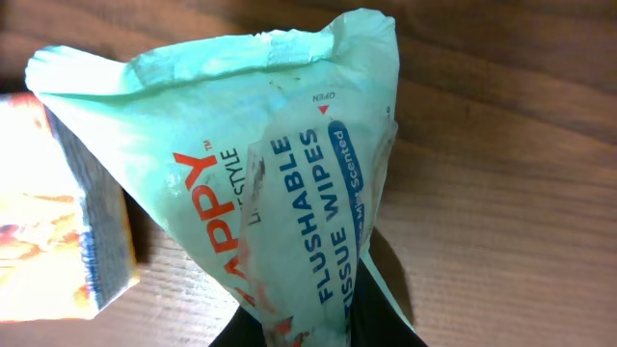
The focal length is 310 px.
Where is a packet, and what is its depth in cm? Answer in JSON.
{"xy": [67, 259], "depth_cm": 9.8}
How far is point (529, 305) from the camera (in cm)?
12.2
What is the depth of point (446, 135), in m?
0.112
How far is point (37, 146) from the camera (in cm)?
9.5
